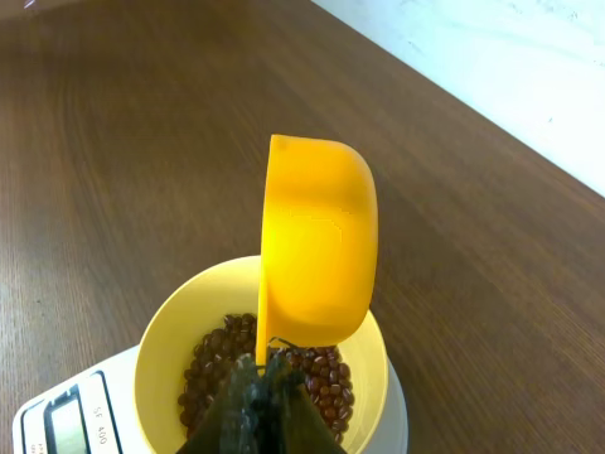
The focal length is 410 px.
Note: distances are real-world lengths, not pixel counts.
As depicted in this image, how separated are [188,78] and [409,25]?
0.282m

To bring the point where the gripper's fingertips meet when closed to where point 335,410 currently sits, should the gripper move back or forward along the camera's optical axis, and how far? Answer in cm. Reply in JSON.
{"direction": "forward", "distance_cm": 11.9}

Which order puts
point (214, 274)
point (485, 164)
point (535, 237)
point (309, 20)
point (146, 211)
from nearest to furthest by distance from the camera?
1. point (214, 274)
2. point (535, 237)
3. point (146, 211)
4. point (485, 164)
5. point (309, 20)

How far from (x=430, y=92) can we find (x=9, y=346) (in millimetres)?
484

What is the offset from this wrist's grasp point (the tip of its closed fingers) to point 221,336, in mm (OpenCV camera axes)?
(-40, 30, 144)

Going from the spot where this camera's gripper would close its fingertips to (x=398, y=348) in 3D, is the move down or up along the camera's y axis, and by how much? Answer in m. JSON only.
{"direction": "down", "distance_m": 0.048}

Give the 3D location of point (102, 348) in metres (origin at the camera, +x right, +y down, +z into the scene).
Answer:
(-0.145, 0.088, 0.284)

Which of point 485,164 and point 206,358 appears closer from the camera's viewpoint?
point 206,358

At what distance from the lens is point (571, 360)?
0.919 feet

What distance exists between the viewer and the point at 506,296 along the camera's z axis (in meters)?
0.311

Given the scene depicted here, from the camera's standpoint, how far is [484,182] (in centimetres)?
39.0

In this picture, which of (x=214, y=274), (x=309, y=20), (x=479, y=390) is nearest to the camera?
(x=214, y=274)

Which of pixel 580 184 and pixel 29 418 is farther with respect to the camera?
pixel 580 184

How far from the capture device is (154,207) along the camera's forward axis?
1.229 ft

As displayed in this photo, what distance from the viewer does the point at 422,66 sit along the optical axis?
1.666 ft

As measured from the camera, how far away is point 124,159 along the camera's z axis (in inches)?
16.58

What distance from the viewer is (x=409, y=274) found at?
325mm

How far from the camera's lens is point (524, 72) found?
0.395 m

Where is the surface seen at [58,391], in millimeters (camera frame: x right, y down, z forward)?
(-155, 105, 246)

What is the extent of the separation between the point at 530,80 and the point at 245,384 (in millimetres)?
421

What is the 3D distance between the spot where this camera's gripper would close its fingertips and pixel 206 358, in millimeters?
150

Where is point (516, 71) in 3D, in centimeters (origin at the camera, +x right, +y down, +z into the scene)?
(20.1, -14.7, 40.2)

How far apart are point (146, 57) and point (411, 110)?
14.77 inches

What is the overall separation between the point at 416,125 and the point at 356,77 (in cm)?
11.5

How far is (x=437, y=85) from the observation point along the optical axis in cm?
49.7

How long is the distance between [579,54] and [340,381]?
325mm

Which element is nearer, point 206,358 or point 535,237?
point 206,358
